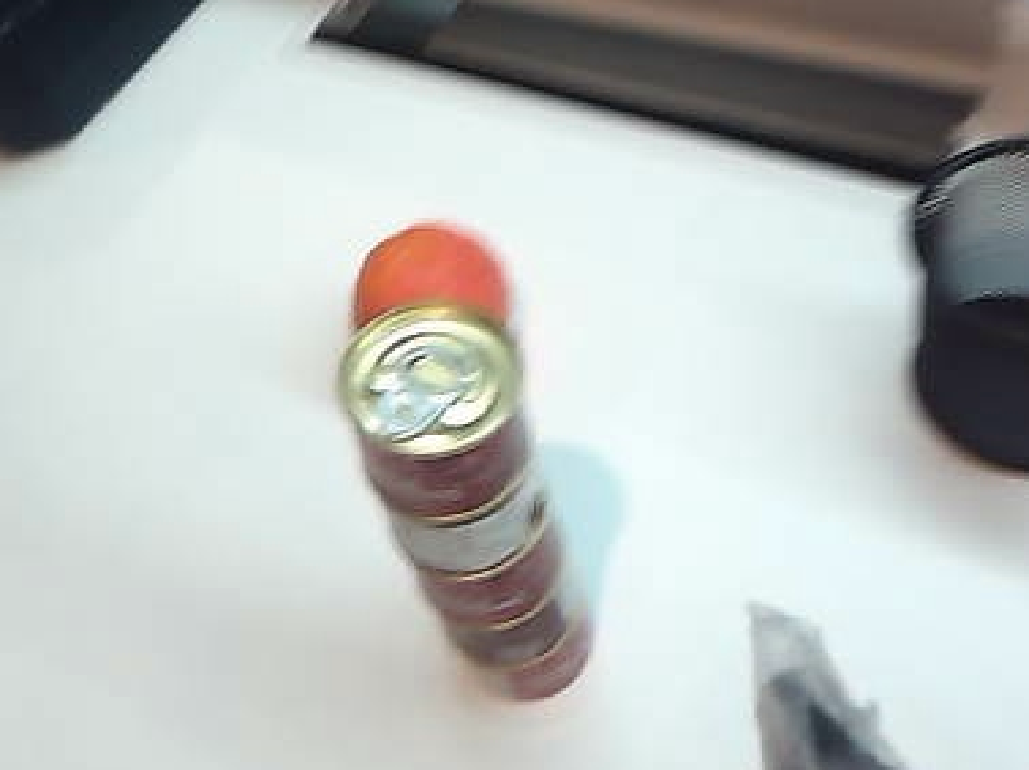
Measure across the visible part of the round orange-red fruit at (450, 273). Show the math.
Physical size ≈ 6.2 cm
Opposite edges: (359, 275), (501, 272)
Size in pixels = √((501 - 359)² + (275 - 272)²) = 142 px
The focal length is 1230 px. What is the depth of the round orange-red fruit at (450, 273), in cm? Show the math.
Distance = focal length · physical size / size in pixels = 1230 · 6.2 / 142 = 53.7 cm
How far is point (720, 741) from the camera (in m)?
0.439
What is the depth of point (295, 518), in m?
0.547
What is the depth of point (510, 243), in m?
0.615
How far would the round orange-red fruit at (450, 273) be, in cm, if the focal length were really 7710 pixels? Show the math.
Distance = focal length · physical size / size in pixels = 7710 · 6.2 / 142 = 336.6 cm
